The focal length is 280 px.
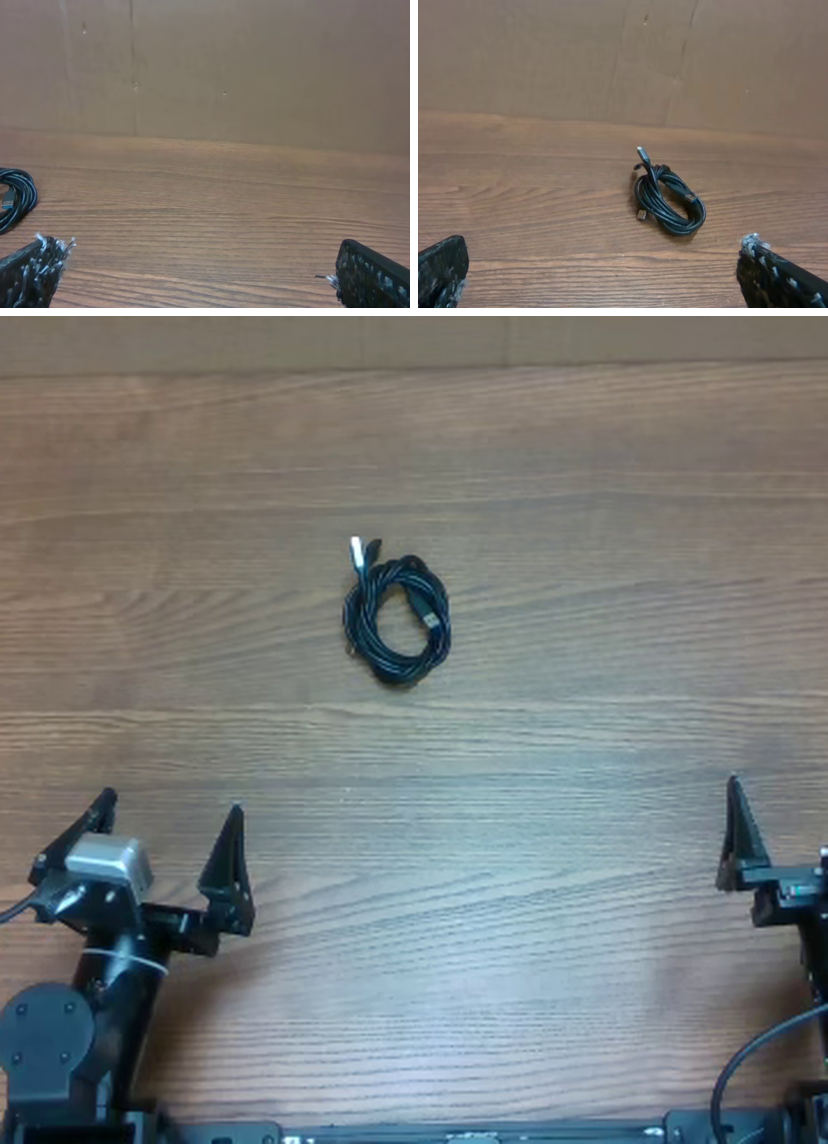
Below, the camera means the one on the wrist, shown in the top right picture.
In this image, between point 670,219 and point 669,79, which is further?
point 669,79

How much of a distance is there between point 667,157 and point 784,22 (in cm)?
41.4

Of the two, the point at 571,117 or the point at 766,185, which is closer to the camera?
the point at 766,185

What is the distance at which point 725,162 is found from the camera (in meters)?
0.57

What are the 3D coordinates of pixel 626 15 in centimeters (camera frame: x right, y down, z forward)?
(0.5, -27.2, 54.5)

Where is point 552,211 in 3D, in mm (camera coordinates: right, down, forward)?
(-91, 74, 351)

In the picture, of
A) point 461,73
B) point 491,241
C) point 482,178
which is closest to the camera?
point 491,241

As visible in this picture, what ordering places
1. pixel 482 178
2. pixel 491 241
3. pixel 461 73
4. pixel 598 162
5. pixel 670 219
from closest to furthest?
pixel 491 241
pixel 670 219
pixel 482 178
pixel 598 162
pixel 461 73

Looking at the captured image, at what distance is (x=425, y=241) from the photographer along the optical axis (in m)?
0.28

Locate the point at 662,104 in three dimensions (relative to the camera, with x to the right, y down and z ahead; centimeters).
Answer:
(9.2, -11.5, 65.7)

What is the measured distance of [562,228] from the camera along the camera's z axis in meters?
0.33

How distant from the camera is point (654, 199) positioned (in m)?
0.37

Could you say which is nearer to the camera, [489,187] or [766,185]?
[489,187]

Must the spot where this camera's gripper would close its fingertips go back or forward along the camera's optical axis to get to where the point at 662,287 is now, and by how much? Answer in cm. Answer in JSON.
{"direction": "forward", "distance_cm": 19.3}

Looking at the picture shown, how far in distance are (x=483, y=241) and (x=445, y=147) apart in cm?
21.9

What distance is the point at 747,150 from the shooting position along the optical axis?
644mm

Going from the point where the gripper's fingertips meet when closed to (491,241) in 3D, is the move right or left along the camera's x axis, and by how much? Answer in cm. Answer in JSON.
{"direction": "left", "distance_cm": 13.6}

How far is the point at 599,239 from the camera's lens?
0.33 metres

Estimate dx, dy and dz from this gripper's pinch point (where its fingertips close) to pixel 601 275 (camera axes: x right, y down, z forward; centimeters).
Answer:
(-1.6, 9.1, 19.0)

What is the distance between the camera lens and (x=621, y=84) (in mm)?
609

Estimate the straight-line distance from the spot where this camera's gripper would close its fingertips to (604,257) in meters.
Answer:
0.23

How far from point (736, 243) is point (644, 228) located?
4.84 inches

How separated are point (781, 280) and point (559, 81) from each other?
1.830 ft

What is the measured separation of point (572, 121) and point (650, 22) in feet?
0.85

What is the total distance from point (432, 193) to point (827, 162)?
0.79 metres

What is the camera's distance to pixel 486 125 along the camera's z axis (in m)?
0.52

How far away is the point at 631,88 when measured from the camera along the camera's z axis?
2.032 feet
